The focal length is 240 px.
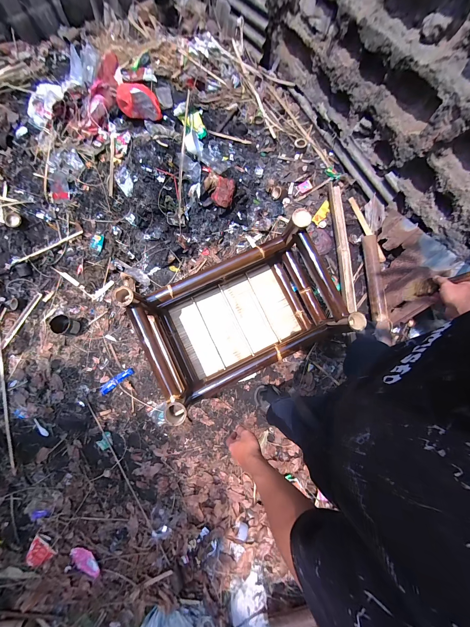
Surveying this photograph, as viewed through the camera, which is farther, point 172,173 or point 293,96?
point 293,96

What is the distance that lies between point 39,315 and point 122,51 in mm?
1885

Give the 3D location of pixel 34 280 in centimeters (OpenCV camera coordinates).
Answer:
(-115.8, -18.8, 140.7)

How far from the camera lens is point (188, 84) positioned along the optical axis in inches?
63.26

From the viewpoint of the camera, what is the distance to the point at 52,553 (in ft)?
4.302

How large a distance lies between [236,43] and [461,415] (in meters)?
2.614

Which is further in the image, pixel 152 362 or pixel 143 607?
pixel 143 607

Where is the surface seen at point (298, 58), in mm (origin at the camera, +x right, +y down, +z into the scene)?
(400, -1615, 1546)

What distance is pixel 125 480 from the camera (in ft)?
4.348

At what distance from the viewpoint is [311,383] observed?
1.372 metres

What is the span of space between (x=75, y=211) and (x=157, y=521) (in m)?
1.753

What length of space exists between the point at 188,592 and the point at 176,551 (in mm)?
171

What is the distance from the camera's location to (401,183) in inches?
51.07

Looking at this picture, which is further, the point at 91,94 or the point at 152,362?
the point at 91,94

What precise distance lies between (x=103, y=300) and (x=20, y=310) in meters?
0.468

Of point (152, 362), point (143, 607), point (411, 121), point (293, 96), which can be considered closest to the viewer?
point (152, 362)

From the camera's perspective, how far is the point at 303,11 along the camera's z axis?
4.493 feet

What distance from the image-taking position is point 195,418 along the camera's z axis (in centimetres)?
133.3

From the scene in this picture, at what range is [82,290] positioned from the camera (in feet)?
4.576

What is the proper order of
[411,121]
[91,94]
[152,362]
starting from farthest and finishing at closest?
[91,94] → [411,121] → [152,362]

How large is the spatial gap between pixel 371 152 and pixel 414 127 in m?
0.263

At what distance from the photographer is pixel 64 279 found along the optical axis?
4.599ft

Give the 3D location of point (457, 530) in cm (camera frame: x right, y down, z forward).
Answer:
(11.4, 11.1, 12.5)
